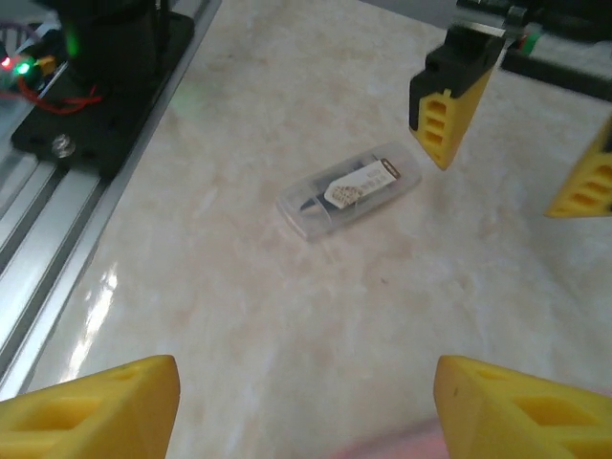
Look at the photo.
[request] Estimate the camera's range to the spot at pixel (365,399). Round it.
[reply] 23 cm
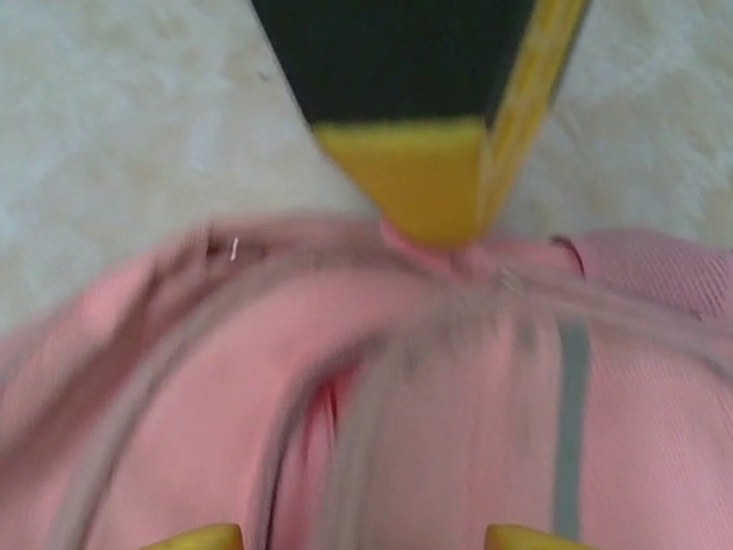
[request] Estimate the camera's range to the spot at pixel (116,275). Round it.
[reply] 20 cm
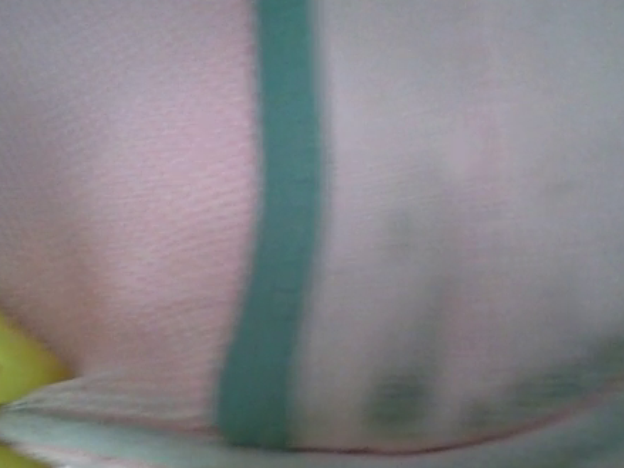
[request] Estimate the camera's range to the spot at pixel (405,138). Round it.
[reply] 8 cm
